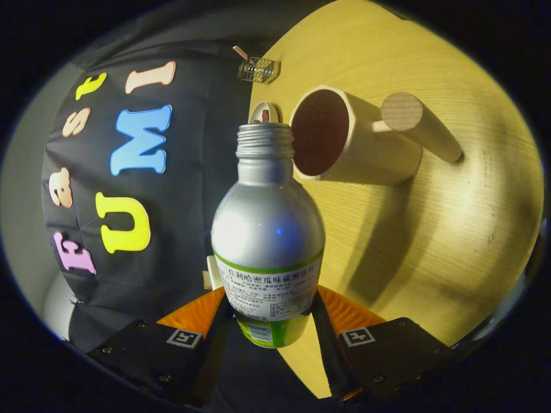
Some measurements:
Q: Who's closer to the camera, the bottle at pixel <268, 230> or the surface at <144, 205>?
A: The bottle at pixel <268, 230>.
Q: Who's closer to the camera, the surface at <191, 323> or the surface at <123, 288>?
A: The surface at <191, 323>.
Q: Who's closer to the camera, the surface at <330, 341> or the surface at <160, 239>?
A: The surface at <330, 341>.
